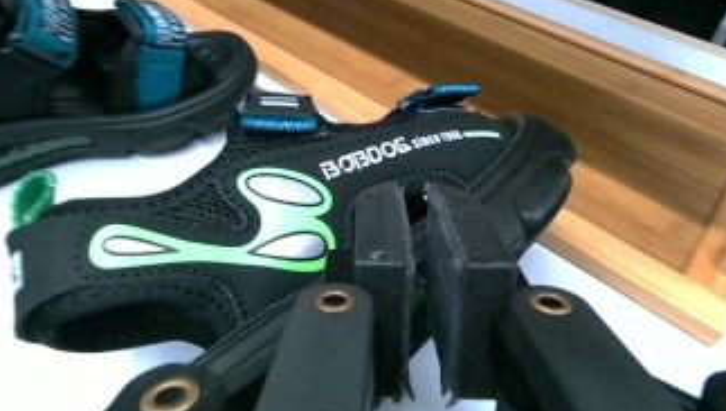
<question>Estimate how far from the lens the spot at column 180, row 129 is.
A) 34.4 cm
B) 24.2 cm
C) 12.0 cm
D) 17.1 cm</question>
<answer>B)</answer>
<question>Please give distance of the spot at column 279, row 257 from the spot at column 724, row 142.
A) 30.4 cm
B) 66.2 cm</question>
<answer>A)</answer>
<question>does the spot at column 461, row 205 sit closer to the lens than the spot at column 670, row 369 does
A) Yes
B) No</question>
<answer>A)</answer>
